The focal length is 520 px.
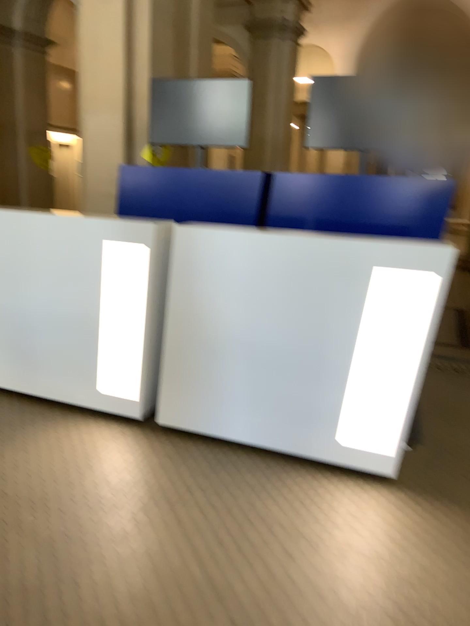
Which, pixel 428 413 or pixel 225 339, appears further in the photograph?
pixel 428 413

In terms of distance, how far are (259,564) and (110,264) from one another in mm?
1661

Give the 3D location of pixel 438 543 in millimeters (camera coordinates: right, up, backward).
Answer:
(831, -954, -2146)

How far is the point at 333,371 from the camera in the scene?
249cm

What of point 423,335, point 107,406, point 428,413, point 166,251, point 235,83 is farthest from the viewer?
point 235,83

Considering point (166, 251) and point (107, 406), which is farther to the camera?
point (107, 406)

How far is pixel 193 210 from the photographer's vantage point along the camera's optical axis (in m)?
4.32

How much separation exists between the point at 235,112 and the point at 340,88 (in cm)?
87

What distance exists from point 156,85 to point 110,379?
110 inches

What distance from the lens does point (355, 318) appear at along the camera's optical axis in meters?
2.38

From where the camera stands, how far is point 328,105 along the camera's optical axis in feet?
13.0

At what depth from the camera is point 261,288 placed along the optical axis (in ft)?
8.22

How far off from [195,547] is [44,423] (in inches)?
53.9

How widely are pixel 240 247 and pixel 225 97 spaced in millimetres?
2315

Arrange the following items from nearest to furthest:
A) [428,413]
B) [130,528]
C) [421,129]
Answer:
[130,528] → [428,413] → [421,129]

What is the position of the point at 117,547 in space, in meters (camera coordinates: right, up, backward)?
(-0.46, -0.92, -2.02)

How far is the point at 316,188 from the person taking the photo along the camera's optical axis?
391cm

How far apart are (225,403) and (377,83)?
2.66 m

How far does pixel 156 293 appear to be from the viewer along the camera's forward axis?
2.71 m

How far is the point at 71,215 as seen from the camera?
9.39 ft

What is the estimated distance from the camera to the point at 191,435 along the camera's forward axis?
290cm

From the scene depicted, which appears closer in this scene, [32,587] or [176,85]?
[32,587]

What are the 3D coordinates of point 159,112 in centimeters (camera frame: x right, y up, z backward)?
(-67, 172, -452)
